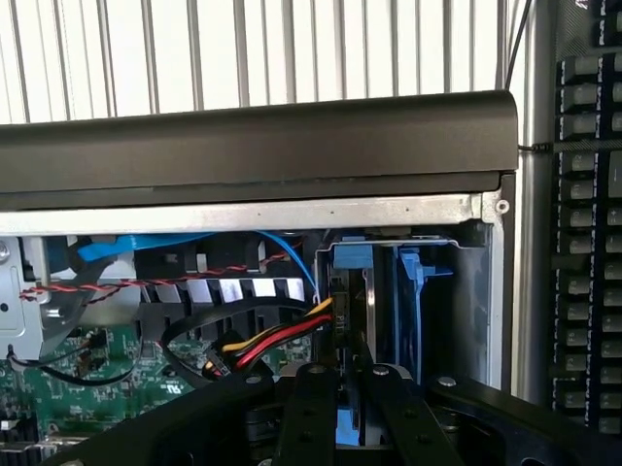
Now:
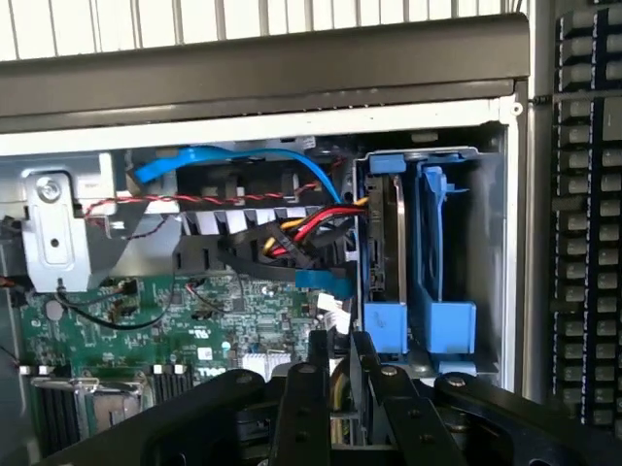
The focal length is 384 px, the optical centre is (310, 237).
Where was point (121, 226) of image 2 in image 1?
[56, 314]
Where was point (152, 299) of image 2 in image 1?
[122, 351]
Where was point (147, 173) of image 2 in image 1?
[89, 253]
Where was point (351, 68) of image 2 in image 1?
[307, 154]
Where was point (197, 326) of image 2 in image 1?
[169, 381]
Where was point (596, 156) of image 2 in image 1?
[600, 212]
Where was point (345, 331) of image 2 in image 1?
hidden
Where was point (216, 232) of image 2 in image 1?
[178, 300]
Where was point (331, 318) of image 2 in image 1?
hidden
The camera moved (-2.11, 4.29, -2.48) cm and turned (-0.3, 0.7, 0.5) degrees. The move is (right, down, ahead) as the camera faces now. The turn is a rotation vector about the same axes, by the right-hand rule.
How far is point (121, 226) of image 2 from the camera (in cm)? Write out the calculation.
Match in image 1: (56, 314)
Lens distortion: small
With the camera's turn undone = (56, 314) rotated by (0.3, -0.7, -0.5) degrees = (50, 315)
Disparity in y = 315 − 226 = 89 px
Pixels from centre = 315 − 237 = 78 px
Depth = (focal length × move down − pixels from centre × move ahead) ÷ disparity = (384 × 4.29 − 78 × (-2.48)) ÷ 89 = (1647.36 − (-193.44)) ÷ 89 = 1840.8 ÷ 89 = 20.7 cm
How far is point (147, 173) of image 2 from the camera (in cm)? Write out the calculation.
Match in image 1: (89, 253)
Lens distortion: small
With the camera's turn undone = (89, 253) rotated by (0.3, -0.7, -0.5) degrees = (83, 253)
Disparity in y = 253 − 173 = 80 px
Pixels from centre = 253 − 237 = 16 px
Depth = (focal length × move down − pixels from centre × move ahead) ÷ disparity = (384 × 4.29 − 16 × (-2.48)) ÷ 80 = (1647.36 − (-39.68)) ÷ 80 = 1687.04 ÷ 80 = 21.1 cm
